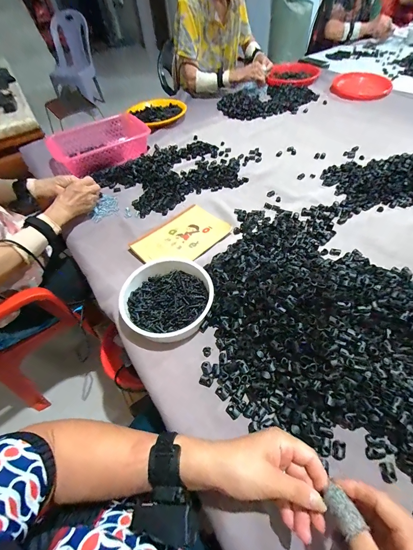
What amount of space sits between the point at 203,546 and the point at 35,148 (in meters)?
1.17

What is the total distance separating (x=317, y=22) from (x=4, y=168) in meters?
2.06

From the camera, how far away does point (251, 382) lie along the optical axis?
15.23 inches

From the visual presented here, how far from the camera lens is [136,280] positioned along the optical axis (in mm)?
499

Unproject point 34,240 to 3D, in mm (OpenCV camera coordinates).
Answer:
(-378, -75, 570)

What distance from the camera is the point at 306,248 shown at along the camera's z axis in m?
0.55

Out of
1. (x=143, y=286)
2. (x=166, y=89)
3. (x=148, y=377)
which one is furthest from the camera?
(x=166, y=89)

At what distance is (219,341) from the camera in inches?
17.24

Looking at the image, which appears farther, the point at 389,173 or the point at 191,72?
the point at 191,72

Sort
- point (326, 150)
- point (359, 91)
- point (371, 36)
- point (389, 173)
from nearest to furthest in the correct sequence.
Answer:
point (389, 173)
point (326, 150)
point (359, 91)
point (371, 36)

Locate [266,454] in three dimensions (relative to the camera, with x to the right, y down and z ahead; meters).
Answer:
(0.065, 0.195, 0.282)

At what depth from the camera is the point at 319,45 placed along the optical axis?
66.50 inches

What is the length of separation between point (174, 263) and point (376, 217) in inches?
19.24

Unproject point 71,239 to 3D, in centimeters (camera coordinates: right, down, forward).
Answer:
(-35.1, -9.3, 67.5)

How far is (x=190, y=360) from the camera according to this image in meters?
0.43

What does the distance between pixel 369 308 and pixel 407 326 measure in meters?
0.06

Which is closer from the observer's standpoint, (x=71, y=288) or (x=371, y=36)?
(x=71, y=288)

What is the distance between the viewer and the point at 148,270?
1.677 ft

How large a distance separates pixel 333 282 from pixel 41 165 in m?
1.07

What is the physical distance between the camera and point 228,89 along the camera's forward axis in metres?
1.14

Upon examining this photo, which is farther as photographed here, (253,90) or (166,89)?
(166,89)

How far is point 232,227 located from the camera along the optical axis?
0.62 m

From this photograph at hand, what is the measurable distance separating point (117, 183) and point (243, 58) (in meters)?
1.02
